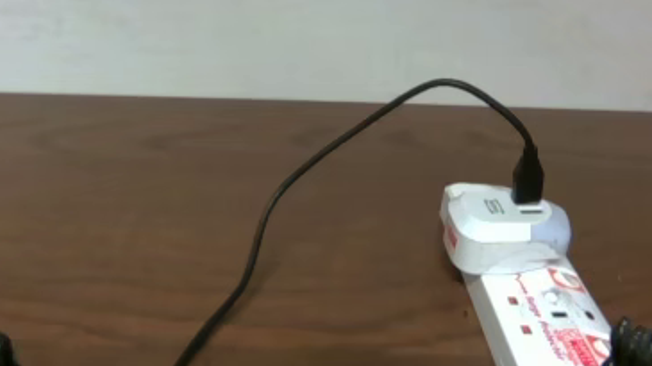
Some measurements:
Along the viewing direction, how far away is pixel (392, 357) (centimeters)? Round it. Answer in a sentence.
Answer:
In camera coordinates, pixel (392, 357) has a depth of 32 cm.
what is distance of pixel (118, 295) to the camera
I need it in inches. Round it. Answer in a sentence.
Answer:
The distance from the camera to pixel (118, 295) is 14 in.
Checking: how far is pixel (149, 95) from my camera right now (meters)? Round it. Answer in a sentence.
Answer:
The camera sees pixel (149, 95) at a depth of 0.62 m.
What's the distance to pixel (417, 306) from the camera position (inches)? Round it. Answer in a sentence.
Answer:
Looking through the camera, pixel (417, 306) is about 14 in away.
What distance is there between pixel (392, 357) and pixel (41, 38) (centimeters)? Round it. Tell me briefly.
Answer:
Straight-line distance, pixel (392, 357) to pixel (41, 38): 48 cm.
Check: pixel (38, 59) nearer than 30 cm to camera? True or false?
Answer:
false
